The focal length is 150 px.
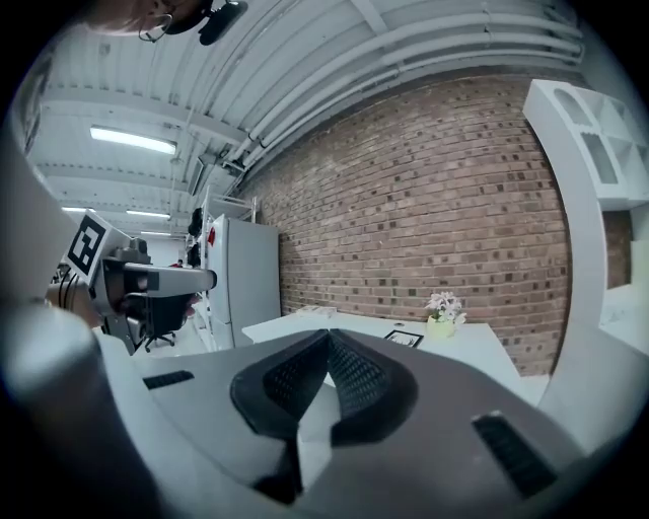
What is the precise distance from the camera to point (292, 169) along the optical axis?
151.9 cm

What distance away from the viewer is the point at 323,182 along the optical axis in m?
1.242

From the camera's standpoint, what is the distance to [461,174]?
0.637 metres

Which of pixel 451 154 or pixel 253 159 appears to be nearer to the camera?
pixel 451 154

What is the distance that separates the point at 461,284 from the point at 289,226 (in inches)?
57.33

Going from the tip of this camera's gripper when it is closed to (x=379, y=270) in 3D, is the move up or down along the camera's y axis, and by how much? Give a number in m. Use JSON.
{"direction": "down", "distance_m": 0.047}

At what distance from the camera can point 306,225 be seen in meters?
1.341

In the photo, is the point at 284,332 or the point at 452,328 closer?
the point at 452,328

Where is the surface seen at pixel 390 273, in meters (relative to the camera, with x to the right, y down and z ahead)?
(0.381, 0.115, 0.892)

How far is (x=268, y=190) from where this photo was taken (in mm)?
1806

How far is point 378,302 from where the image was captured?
3.043 feet

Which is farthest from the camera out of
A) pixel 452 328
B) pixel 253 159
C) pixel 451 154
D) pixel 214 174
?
pixel 214 174

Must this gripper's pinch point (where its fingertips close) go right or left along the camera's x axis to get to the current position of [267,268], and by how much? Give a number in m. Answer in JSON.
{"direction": "left", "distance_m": 0.563}

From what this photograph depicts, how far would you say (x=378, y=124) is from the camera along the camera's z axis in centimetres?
93.5

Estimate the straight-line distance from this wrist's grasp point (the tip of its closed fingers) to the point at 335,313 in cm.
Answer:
102.6

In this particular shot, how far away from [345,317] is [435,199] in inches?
36.29

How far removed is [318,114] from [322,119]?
0.069 metres

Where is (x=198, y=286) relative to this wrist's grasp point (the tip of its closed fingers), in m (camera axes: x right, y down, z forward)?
(-0.132, -0.019, 0.025)

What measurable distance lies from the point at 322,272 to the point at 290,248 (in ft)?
1.514

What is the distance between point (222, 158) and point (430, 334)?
10.164 feet

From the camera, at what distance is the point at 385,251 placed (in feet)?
3.007

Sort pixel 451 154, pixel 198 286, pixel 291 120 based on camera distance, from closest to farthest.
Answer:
1. pixel 198 286
2. pixel 451 154
3. pixel 291 120

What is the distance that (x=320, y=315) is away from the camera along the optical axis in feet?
3.158

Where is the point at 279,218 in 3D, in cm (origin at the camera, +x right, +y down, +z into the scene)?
(-54.5, -39.7, 160.7)

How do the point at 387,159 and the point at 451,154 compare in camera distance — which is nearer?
the point at 451,154

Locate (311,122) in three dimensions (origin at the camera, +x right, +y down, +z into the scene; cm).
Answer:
(-18.7, -144.6, 134.7)

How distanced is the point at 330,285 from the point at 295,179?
112.3 cm
